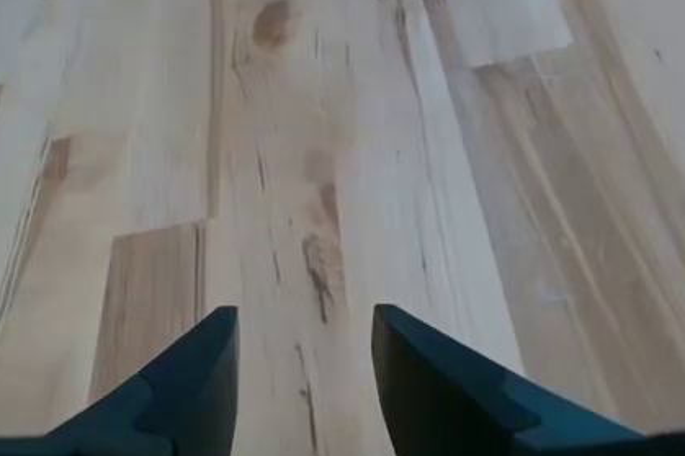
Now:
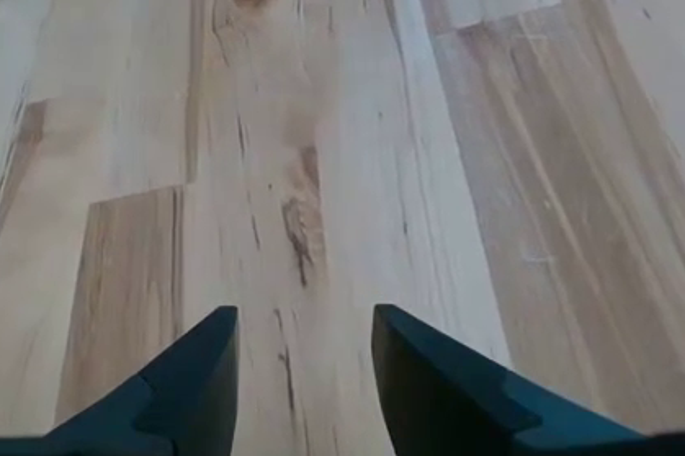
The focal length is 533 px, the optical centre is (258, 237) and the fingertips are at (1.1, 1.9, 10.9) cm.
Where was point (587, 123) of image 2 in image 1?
[602, 161]
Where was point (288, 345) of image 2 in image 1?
[309, 380]
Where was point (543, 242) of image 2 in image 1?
[561, 281]
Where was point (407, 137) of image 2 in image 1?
[424, 175]
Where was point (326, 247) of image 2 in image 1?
[345, 284]
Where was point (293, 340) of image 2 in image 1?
[314, 376]
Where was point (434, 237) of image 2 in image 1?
[452, 274]
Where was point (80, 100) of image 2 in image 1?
[104, 136]
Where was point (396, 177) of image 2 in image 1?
[414, 214]
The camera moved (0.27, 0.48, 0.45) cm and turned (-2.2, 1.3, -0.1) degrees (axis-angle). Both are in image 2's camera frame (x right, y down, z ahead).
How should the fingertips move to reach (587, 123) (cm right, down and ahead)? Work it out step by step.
In image 1: (602, 161)
Lens distortion: small
Without the rotation = (602, 161) rotated by (2.2, -1.3, 0.1) degrees = (587, 142)
Parallax in y = 142 - 123 = 19 px
Pixels from centre = 142 - 237 = -95 px
Depth = (focal length * move down - pixels from centre * move ahead) / parallax = (533 * 0.48 - (-95) * 0.45) / 19 = (255.84 - (-42.75)) / 19 = 298.59 / 19 = 15.7 cm
Right of the camera = (x - centre x) * depth / focal length = (587 - 258) * 15.7 / 533 = 9.7 cm
Down from the camera = (y - centre y) * depth / focal length = (123 - 237) * 15.7 / 533 = -3.4 cm
Offset = (right, down, depth) - fingertips = (9.7, -3.4, 15.7) - (1.1, 1.9, 10.9) = (8.6, -5.3, 4.8) cm
If I closed now, would that point be between the fingertips? no
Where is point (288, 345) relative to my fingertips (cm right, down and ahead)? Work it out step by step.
In image 1: (309, 380)
Lens distortion: small
Without the rotation = (309, 380) rotated by (2.2, -1.3, 0.1) degrees = (296, 358)
Parallax in y = 358 - 345 = 13 px
Pixels from centre = 358 - 237 = 121 px
Depth = (focal length * move down - pixels from centre * move ahead) / parallax = (533 * 0.48 - 121 * 0.45) / 13 = (255.84 - 54.45) / 13 = 201.39 / 13 = 15.5 cm
Right of the camera = (x - centre x) * depth / focal length = (288 - 258) * 15.5 / 533 = 0.9 cm
Down from the camera = (y - centre y) * depth / focal length = (345 - 237) * 15.5 / 533 = 3.1 cm
Offset = (right, down, depth) - fingertips = (0.9, 3.1, 15.5) - (1.1, 1.9, 10.9) = (-0.2, 1.2, 4.6) cm
If I closed now, would that point be between the fingertips? no
